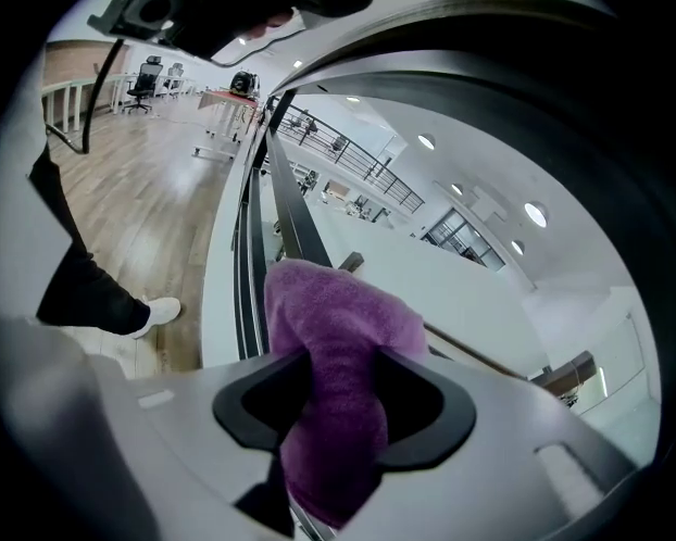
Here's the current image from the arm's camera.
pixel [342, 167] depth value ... 493cm
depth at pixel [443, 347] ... 120cm
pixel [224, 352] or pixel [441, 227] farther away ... pixel [441, 227]
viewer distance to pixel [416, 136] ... 427cm
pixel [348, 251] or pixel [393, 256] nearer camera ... pixel [393, 256]
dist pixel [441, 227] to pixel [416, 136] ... 415cm
